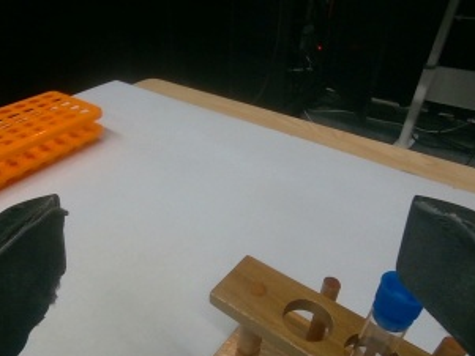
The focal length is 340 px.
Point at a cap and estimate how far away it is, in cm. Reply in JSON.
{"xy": [396, 306], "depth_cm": 12.3}
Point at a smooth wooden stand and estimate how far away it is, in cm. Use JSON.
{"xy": [284, 344], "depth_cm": 15.3}
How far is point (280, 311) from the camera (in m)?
0.165
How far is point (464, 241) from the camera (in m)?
0.069
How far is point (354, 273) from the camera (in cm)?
28.7
